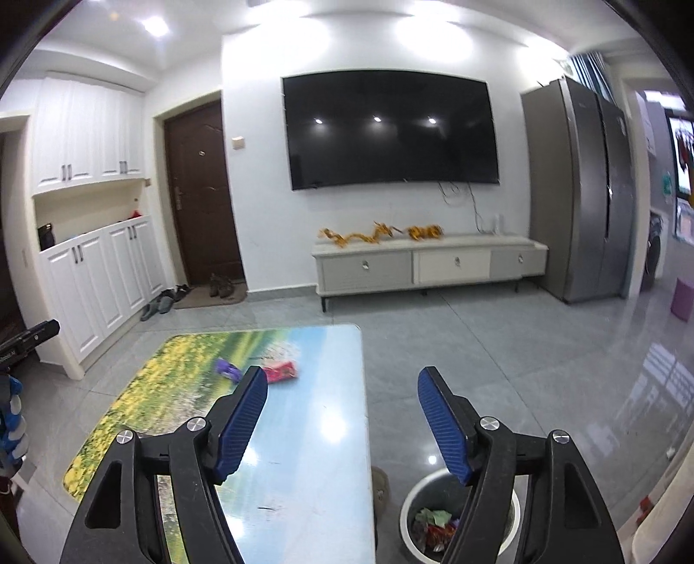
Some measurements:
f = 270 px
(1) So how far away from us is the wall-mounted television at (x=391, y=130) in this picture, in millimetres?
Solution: 1532 mm, roughly.
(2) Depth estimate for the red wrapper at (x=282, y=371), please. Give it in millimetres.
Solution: The camera is 500 mm from the red wrapper at (x=282, y=371).
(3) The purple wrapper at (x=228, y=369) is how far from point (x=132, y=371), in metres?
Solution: Approximately 1.38 m.
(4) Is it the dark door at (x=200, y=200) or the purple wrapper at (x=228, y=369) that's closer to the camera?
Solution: the purple wrapper
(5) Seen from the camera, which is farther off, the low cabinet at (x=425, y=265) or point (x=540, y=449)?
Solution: The low cabinet at (x=425, y=265) sits farther back.
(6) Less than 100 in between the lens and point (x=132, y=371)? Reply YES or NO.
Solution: YES.
